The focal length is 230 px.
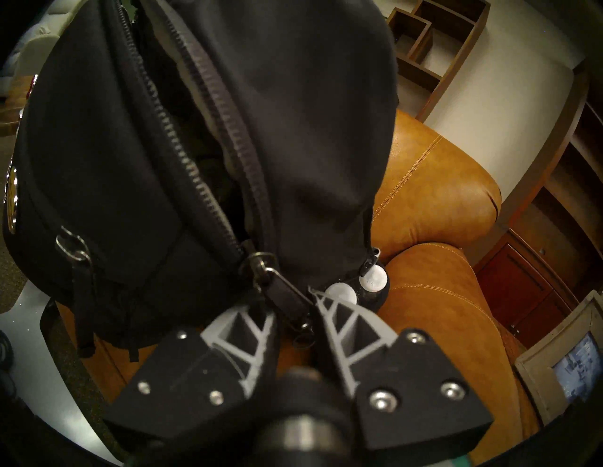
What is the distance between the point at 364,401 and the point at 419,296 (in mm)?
349

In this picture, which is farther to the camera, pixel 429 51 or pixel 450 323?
pixel 429 51

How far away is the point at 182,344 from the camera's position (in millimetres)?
68

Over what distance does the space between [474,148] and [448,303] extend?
5.015ft

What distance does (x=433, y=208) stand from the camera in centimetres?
60.7

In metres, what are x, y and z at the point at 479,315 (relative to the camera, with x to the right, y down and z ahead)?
(0.275, 0.132, 0.305)

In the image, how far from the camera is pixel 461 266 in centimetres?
51.2

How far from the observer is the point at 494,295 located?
1.113 metres

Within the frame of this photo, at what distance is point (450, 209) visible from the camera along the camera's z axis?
1.976ft

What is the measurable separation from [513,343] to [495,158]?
1.330 metres

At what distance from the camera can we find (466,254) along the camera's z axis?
1.291 m

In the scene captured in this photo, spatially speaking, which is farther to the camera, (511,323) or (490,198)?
(511,323)

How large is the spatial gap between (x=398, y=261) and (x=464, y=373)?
363 millimetres

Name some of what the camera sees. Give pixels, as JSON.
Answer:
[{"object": "zipper", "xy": [209, 108]}]

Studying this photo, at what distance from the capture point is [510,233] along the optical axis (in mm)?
1019

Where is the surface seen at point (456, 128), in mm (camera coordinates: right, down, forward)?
(1048, -662, 1375)

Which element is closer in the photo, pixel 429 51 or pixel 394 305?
pixel 394 305

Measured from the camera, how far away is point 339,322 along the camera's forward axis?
0.091 meters
